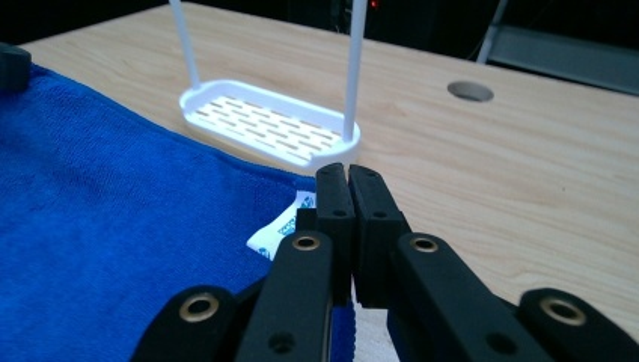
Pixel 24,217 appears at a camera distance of 20.4 cm.
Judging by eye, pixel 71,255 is 18.4 cm from the camera.
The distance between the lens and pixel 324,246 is 7.0 cm.
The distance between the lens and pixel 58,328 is 15.4 cm.
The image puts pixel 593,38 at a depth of 147.0 cm.
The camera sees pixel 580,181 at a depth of 25.1 cm.
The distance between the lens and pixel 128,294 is 16.7 cm.
